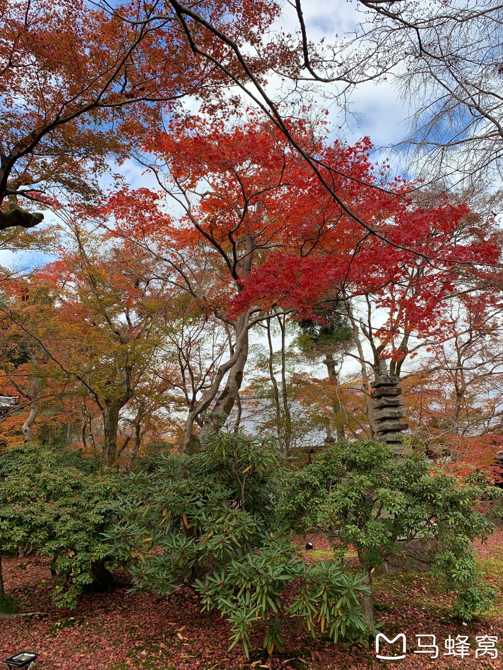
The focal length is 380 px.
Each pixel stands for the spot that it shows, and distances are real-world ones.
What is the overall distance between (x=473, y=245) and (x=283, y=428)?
7218 millimetres

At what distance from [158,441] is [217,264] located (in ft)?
19.4

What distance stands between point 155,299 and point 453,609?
8.49 meters

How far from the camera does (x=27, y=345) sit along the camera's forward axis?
9469 mm

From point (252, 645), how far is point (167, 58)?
6.70m

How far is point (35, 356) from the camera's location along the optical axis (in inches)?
408

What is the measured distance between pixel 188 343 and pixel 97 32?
6067mm

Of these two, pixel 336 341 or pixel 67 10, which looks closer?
pixel 67 10

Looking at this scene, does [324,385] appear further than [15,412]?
Yes

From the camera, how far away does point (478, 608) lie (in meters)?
3.63

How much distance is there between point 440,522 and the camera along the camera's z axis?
3746mm

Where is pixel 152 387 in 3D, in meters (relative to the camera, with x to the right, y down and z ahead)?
(-2.67, 1.42, 10.30)

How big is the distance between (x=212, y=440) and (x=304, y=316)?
4103mm

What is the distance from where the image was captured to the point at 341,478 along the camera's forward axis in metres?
4.06

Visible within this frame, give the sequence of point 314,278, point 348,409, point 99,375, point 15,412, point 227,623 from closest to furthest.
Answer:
point 227,623 < point 314,278 < point 99,375 < point 15,412 < point 348,409

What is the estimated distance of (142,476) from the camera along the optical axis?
454 cm

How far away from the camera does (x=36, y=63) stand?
4398 millimetres

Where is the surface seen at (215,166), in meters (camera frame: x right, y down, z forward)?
(-0.64, -2.99, 6.77)

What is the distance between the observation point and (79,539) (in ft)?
14.5

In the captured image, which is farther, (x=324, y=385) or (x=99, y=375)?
(x=324, y=385)

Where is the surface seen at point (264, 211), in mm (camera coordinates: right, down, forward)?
(299, -2794, 8633)

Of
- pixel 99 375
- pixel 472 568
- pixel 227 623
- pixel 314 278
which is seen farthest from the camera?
pixel 99 375

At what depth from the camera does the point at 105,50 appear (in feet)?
14.9
